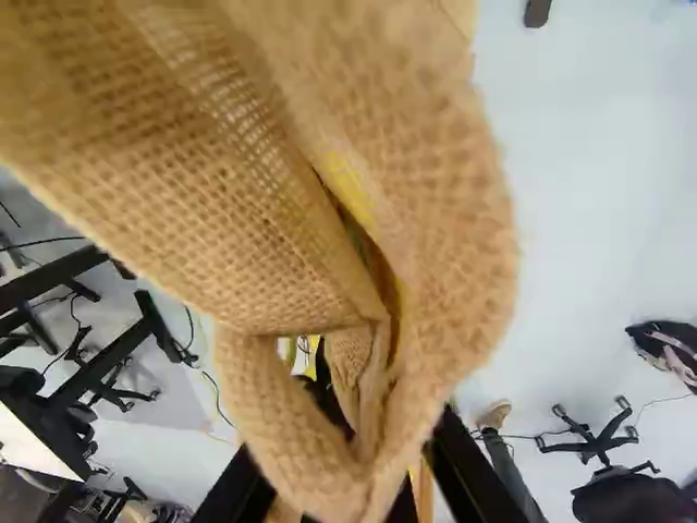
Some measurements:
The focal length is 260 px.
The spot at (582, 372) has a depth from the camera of 1.543 meters.
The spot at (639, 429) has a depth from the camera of 1.699 meters.
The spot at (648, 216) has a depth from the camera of 1.094 meters.
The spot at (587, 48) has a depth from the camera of 0.854 meters.
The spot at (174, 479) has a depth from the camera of 2.779 meters.
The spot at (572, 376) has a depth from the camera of 1.568 meters.
